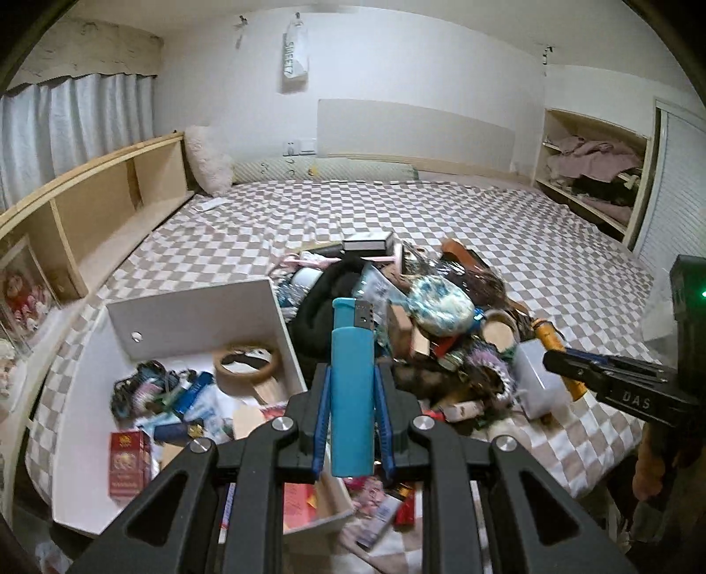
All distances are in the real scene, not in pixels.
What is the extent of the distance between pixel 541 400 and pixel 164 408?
485mm

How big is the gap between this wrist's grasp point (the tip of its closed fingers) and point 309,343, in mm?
191

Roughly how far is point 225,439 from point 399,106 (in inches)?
57.46

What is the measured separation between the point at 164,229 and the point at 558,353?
97.1cm

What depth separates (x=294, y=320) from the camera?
1.115 ft

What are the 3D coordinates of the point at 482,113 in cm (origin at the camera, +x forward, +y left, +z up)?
(110.1, -72.9, 105.2)

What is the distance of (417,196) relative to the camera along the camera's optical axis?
1.048 meters

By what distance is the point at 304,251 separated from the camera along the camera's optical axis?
1.836 ft

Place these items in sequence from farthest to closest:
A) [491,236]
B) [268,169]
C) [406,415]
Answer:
[268,169] → [491,236] → [406,415]

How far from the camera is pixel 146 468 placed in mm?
197

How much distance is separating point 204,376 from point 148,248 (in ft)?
1.740

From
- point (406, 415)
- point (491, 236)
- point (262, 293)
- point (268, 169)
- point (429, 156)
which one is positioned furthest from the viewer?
point (429, 156)

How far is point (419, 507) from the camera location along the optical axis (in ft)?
0.740

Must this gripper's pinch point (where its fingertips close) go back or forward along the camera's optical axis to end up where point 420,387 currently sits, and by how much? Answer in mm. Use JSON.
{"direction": "forward", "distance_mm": 157}

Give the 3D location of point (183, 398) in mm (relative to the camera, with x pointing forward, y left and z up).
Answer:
(289, 217, -124)

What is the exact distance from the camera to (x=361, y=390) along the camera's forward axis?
10.9 centimetres

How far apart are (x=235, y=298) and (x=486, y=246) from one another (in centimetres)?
69.4

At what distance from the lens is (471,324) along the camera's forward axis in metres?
0.335

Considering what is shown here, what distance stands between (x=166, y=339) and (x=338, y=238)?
505 mm

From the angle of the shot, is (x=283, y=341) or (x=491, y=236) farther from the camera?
(x=491, y=236)

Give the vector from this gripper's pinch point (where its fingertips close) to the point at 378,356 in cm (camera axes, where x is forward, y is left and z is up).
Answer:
(18.6, -3.3, -2.7)

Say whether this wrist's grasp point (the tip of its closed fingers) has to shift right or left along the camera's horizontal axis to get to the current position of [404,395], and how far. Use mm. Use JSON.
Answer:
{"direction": "right", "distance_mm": 20}

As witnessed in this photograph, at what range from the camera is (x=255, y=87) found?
36.70 inches

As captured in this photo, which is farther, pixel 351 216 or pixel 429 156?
pixel 429 156

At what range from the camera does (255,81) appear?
91.2cm

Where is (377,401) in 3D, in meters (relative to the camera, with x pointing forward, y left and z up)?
(0.098, -0.010, -0.037)

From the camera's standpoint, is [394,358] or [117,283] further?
[117,283]
